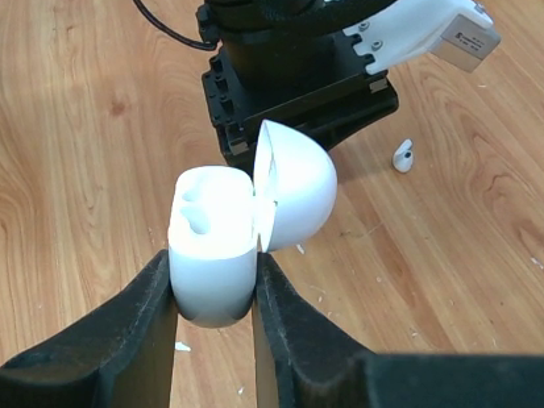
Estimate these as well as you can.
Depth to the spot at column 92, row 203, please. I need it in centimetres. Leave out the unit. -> 36.5
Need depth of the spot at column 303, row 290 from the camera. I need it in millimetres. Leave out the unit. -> 327
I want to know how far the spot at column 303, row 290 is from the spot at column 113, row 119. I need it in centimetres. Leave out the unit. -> 21.3
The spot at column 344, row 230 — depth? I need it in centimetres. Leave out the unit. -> 35.2
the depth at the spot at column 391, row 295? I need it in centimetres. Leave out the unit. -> 32.5
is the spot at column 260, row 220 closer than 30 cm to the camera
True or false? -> true
